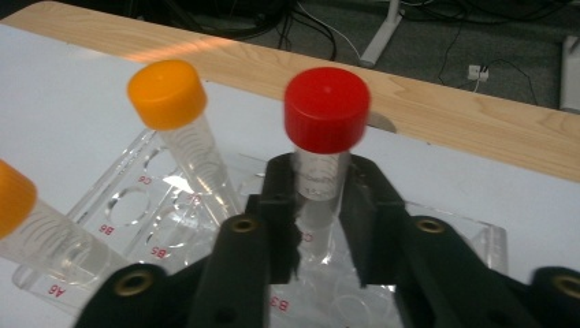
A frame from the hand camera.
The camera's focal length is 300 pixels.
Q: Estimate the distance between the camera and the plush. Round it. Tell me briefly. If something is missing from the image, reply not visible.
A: not visible
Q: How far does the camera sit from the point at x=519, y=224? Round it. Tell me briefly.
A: Roughly 18 cm.
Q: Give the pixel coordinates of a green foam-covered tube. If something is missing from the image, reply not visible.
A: not visible
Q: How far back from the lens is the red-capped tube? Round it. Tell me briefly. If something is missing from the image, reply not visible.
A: I'd estimate 6 cm.
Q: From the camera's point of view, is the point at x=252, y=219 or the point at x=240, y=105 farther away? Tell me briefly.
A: The point at x=240, y=105 lies farther out.
